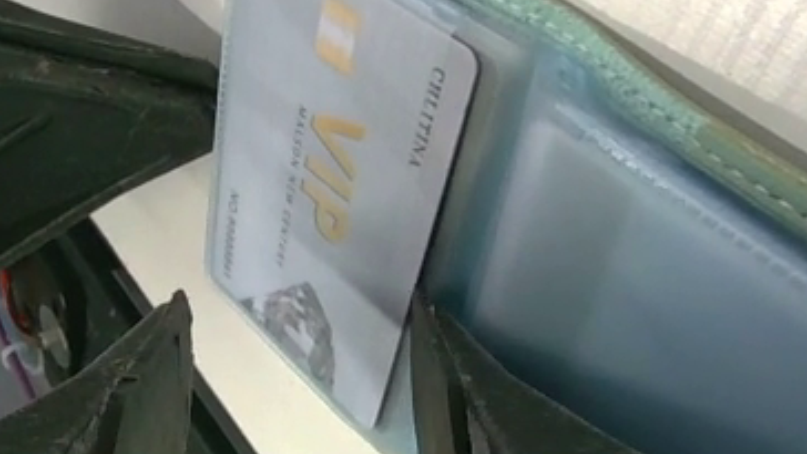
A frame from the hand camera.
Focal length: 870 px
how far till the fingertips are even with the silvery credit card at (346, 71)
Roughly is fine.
1 in.
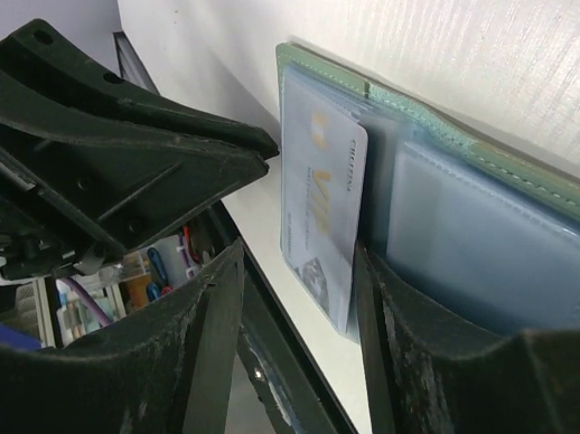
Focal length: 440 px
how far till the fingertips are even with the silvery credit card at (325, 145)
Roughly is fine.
1 in.
